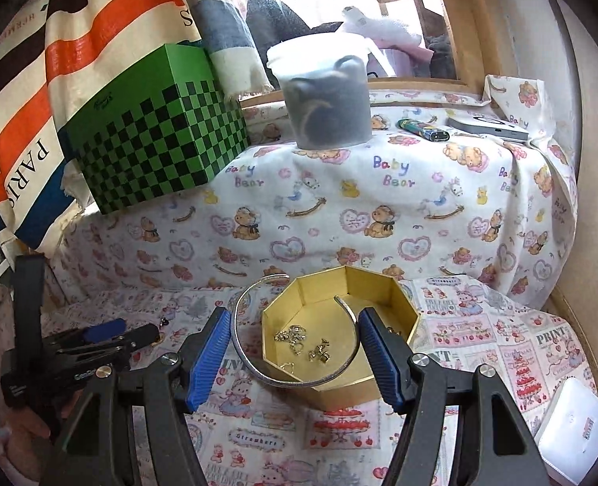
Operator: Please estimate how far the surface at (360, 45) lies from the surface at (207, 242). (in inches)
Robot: 10 inches
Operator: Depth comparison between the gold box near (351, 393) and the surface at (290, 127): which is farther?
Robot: the surface at (290, 127)
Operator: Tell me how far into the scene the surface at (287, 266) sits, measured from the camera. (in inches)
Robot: 10 inches
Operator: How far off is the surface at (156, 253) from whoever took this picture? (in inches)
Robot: 11 inches
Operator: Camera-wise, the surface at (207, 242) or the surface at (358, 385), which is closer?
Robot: the surface at (358, 385)
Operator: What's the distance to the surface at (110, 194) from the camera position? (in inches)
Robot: 8 inches
